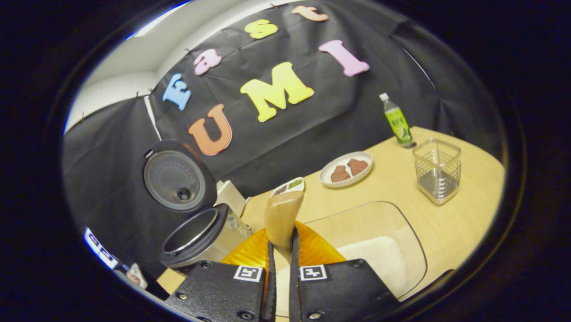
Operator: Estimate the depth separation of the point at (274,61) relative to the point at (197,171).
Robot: In this image, the point at (274,61) is behind the point at (197,171) by roughly 0.342 metres.
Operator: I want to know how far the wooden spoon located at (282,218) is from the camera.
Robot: As far as I can tell, the wooden spoon located at (282,218) is 0.095 metres from the camera.
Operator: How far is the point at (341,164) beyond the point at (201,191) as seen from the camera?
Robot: Seen from the camera, the point at (341,164) lies further off than the point at (201,191) by about 0.243 metres.
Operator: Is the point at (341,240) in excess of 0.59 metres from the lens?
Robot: No
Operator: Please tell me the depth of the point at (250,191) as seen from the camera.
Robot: The point at (250,191) sits 0.860 metres from the camera.
